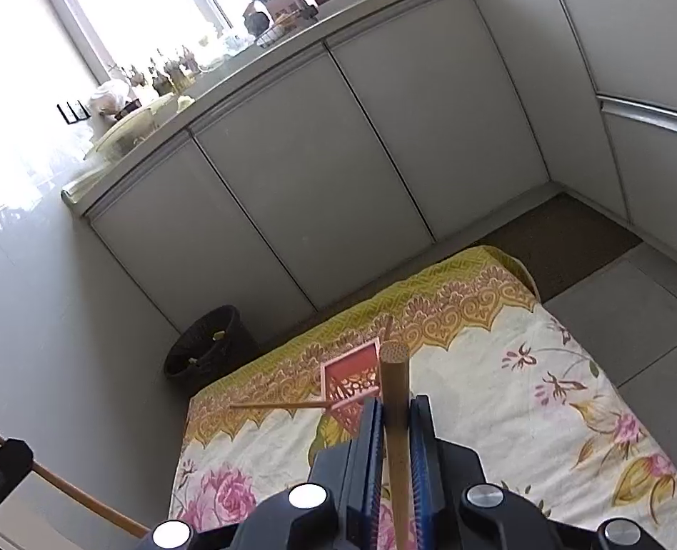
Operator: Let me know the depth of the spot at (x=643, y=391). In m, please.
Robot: 0.63
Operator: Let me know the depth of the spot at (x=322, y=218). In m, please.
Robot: 1.20
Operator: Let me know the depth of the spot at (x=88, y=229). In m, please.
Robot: 1.12
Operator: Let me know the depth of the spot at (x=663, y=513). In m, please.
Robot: 0.24
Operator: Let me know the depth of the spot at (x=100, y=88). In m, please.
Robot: 1.43
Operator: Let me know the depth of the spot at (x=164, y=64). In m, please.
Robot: 1.48
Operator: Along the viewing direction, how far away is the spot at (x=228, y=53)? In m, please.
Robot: 1.51
